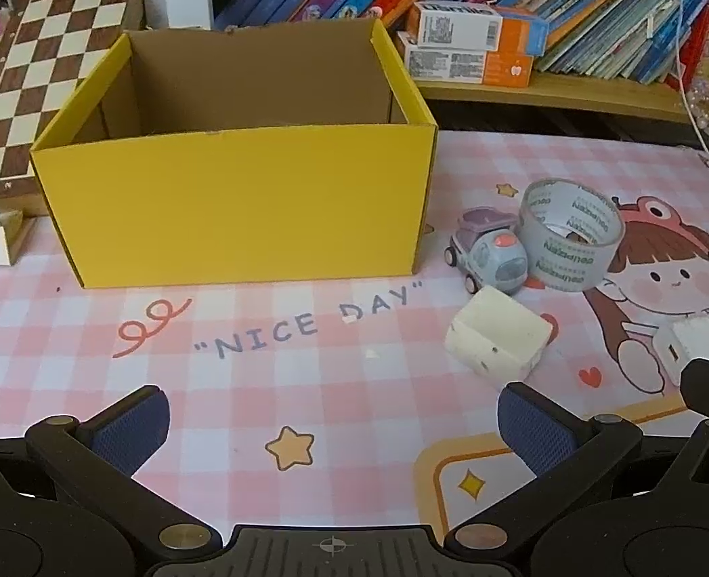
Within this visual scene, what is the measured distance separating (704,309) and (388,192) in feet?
0.926

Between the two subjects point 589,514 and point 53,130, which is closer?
point 589,514

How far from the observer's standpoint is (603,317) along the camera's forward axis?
334 mm

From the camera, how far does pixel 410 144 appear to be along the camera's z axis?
275 millimetres

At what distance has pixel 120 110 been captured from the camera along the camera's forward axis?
385 millimetres

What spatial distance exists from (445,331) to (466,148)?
0.238 m

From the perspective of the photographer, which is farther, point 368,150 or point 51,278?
point 51,278

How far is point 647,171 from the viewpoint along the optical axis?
1.584 feet

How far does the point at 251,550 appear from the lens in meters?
0.058

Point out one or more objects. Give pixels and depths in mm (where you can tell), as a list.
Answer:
- grey toy car (488, 257): 322 mm
- clear tape roll (571, 232)
- flat white block (695, 343): 283 mm
- open yellow cardboard box (233, 198): 286 mm
- white cube (498, 332): 284 mm
- chessboard (55, 70): 369 mm

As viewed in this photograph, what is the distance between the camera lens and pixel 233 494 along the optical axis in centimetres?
23.9

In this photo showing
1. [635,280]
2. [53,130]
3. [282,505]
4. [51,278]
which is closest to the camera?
[282,505]

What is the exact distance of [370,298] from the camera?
1.104ft

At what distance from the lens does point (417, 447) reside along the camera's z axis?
264 millimetres

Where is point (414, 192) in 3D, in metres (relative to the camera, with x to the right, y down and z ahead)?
(0.036, -0.058, 0.300)

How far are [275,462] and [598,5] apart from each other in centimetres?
59.7

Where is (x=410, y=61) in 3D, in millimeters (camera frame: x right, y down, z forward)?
(59, -231, 478)

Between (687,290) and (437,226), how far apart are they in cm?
22.3
